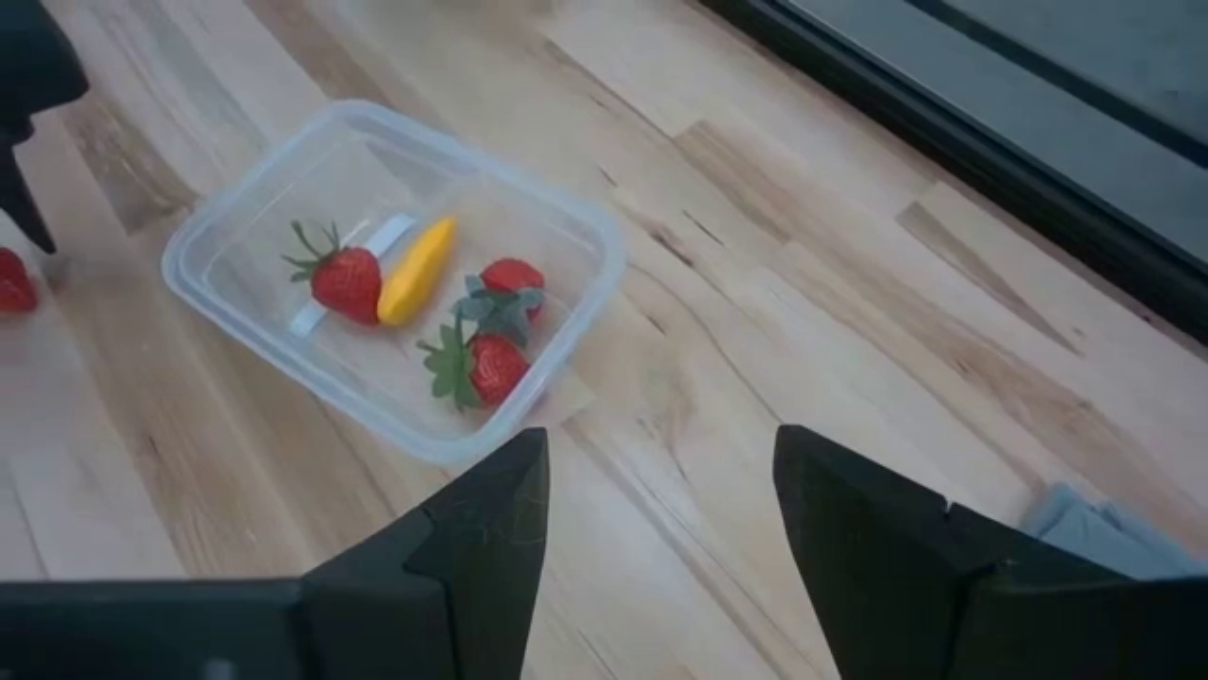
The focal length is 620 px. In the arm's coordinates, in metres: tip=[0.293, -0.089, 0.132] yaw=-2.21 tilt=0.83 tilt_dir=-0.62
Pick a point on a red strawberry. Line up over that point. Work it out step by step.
Red strawberry: at (19, 299)
Spot straight below the gripper: (640, 563)
Offset right in the image ~ -0.305 m
Offset up in the image ~ 0.120 m
Image right, in the arm's axes = (cos(yaw), sin(yaw)) = (cos(-2.21), sin(-2.21)) = (-0.597, -0.803)
Image up, in the arm's axes = (-sin(yaw), cos(yaw)) = (0.803, -0.597)
Move = offset right * image right + offset up * image up = -0.305 * (-0.597, -0.803) + 0.120 * (0.803, -0.597) = (0.278, 0.173) m
Target = tip + move = (0.293, -0.089) + (0.278, 0.173) = (0.571, 0.084) m
Length of the move = sqrt(0.278**2 + 0.173**2) = 0.327 m
Lined up before moving (within 0.02 m)? 0.327 >= 0.02, so no
